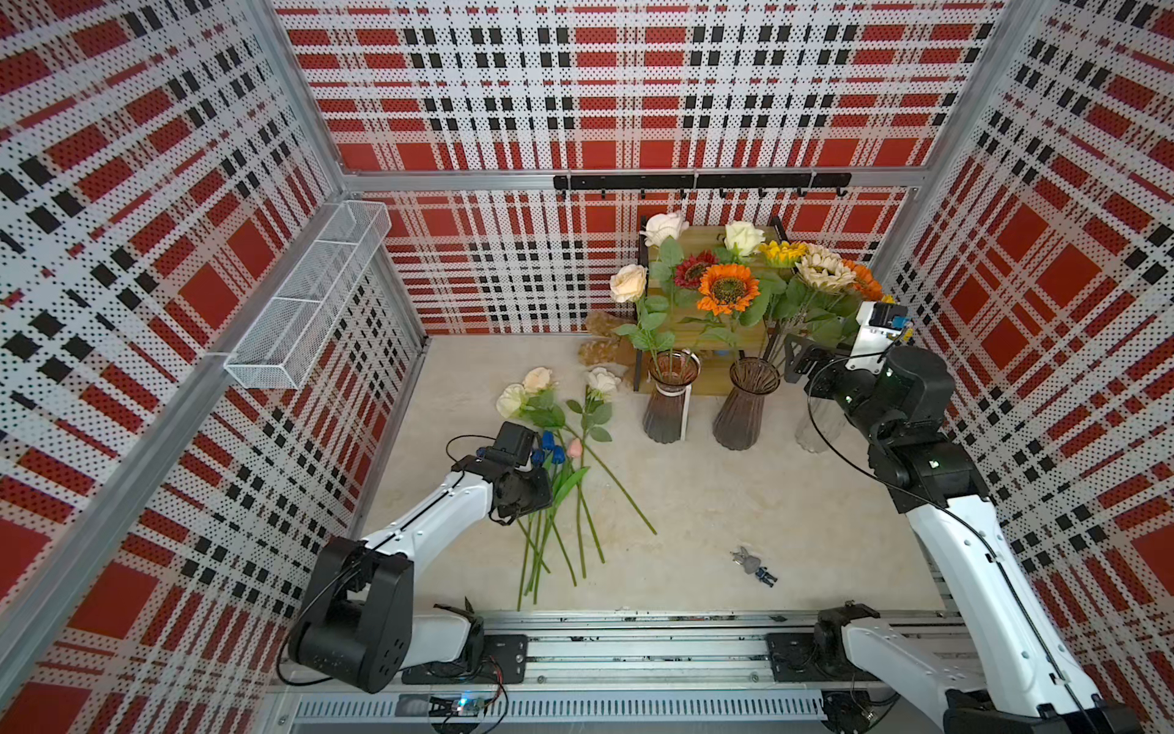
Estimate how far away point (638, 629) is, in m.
0.799
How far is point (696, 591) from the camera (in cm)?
82.4
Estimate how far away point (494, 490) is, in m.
0.628
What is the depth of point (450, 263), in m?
1.108
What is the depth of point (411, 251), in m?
1.072
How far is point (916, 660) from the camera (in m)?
0.530
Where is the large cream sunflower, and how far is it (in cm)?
(821, 265), 75.6 cm
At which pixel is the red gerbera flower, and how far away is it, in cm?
(688, 270), 79.2 cm
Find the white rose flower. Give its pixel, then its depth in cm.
(743, 238), 80.1 cm
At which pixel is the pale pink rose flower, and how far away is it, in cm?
(665, 229), 79.6 cm
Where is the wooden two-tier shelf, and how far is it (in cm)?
(707, 298), 70.6 cm
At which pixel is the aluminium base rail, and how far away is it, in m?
(767, 648), 0.759 m
